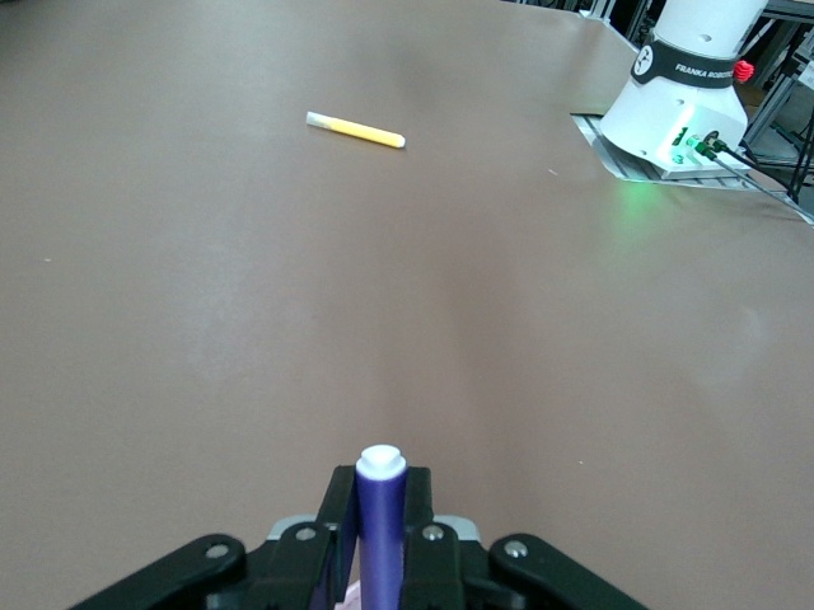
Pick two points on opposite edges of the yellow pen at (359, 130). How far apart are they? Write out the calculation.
Actual span ≈ 13.9 cm
Edge pixels: (307, 117), (404, 143)
Span in the image = sqrt((404 - 307)^2 + (143 - 117)^2) = 100 px
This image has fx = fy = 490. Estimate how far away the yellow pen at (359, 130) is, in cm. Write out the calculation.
Distance = focal length * actual span / span in the image = 490 * 13.9 / 100 = 68.1 cm
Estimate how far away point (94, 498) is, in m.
0.305
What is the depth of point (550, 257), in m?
0.547
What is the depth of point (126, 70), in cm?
70.8
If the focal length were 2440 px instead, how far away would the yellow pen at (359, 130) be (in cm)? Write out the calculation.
Distance = focal length * actual span / span in the image = 2440 * 13.9 / 100 = 339.2 cm
